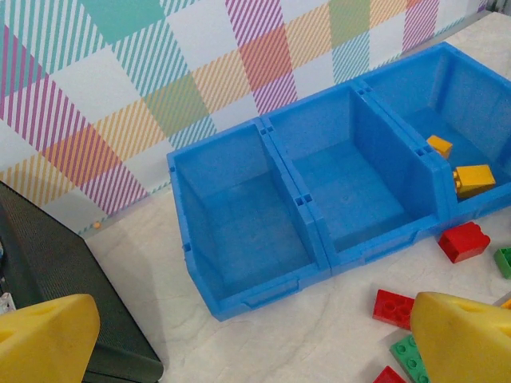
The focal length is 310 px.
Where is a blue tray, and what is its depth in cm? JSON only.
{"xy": [299, 195], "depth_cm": 37.1}
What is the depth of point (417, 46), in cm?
68.3
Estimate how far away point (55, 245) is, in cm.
39.8
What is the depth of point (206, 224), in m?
0.492
